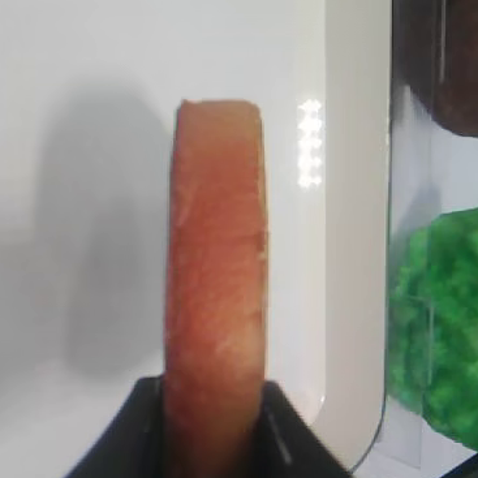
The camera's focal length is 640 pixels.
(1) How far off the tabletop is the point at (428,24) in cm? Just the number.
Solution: 1.8
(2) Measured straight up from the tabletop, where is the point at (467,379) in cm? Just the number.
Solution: 2.9
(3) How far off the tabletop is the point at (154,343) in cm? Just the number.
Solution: 0.0
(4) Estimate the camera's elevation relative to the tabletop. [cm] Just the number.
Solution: 17.6
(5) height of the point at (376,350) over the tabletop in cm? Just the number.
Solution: 1.7
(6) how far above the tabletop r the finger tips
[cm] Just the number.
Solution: 8.7
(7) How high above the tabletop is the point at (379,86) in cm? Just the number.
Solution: 1.7
